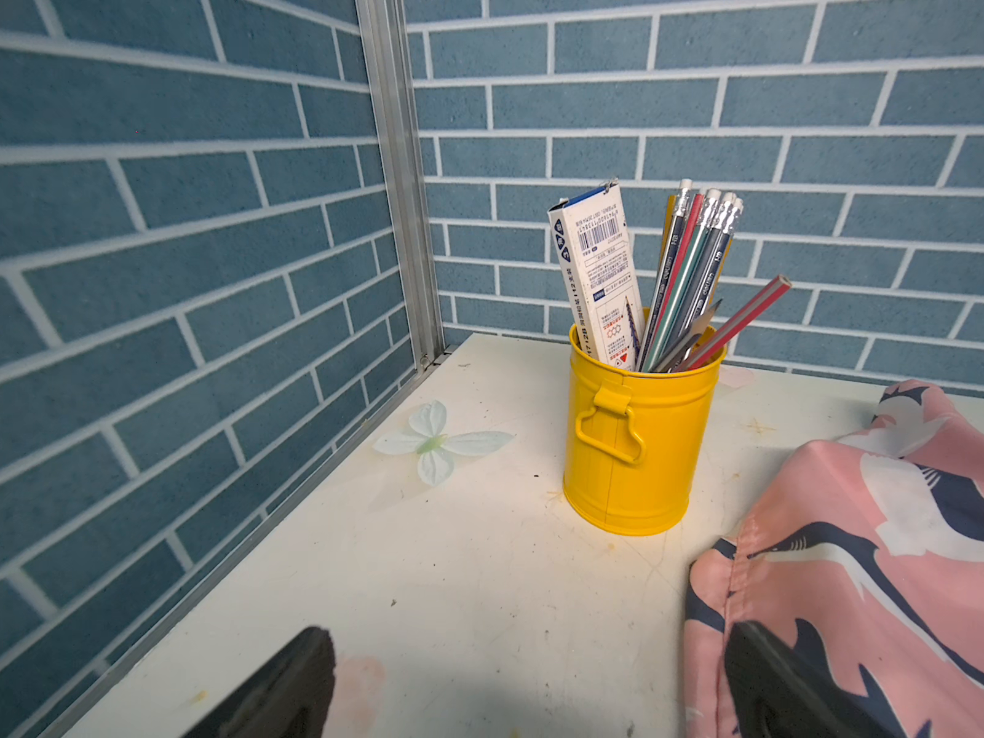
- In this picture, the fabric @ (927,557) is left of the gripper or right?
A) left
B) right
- B)
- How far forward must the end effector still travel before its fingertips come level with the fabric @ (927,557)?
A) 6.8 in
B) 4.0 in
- B)
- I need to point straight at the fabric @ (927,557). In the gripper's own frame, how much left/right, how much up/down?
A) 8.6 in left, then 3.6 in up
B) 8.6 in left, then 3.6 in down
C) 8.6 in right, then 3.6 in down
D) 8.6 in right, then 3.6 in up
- C)
